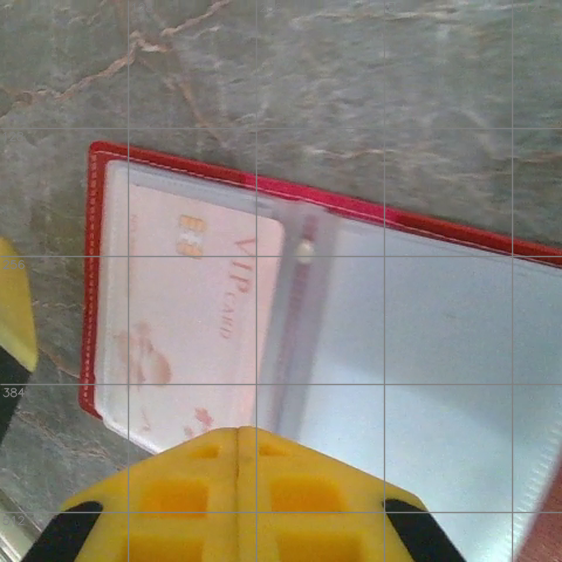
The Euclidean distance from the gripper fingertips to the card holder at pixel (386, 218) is 0.062m.
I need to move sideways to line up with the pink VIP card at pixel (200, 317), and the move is 0.012m left.
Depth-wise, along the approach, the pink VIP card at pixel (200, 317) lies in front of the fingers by 0.051m.
